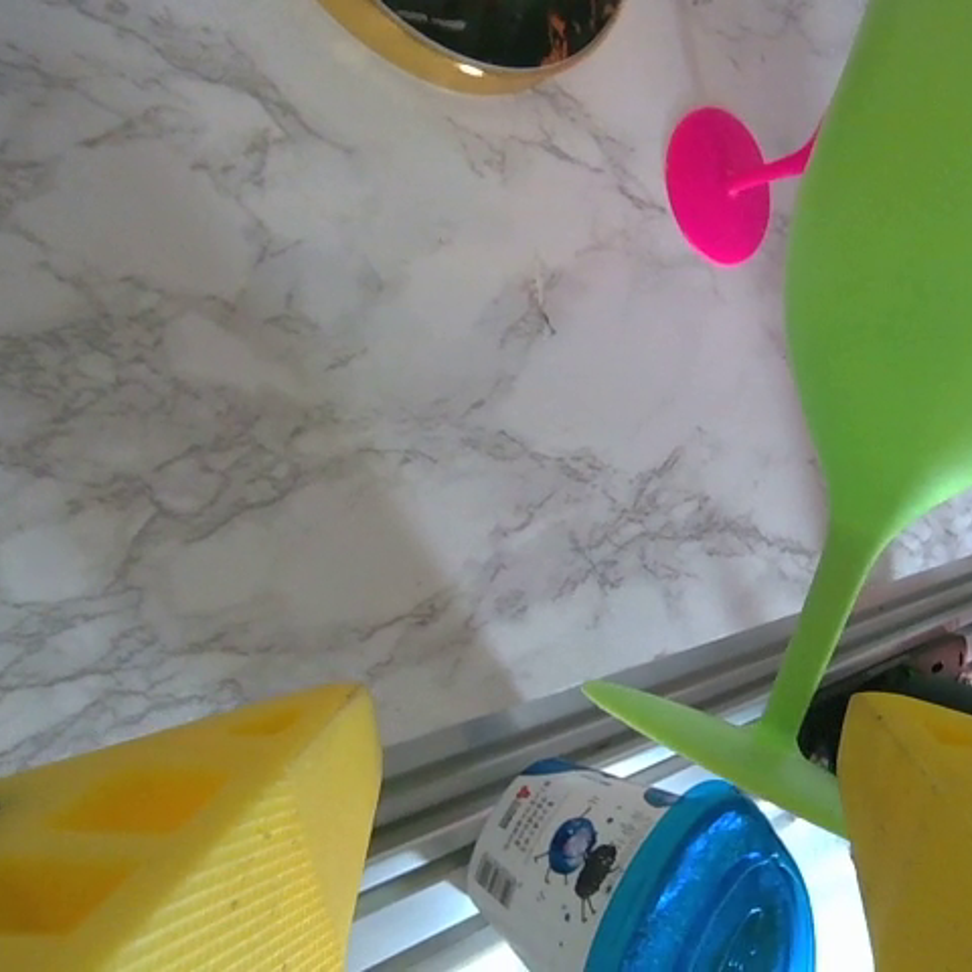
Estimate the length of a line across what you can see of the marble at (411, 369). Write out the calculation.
Real size ≈ 23.7 cm
Edges: (411, 79), (411, 738)
Size in pixels = 738 - 79 = 659 px
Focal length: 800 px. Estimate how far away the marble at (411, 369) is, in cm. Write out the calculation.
Depth = focal length * real size / size in pixels = 800 * 23.7 / 659 = 28.8 cm
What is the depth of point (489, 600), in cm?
31.1
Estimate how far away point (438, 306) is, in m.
0.291
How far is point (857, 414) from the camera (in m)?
0.154
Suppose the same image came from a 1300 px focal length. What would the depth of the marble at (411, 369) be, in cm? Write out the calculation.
Depth = focal length * real size / size in pixels = 1300 * 23.7 / 659 = 46.8 cm
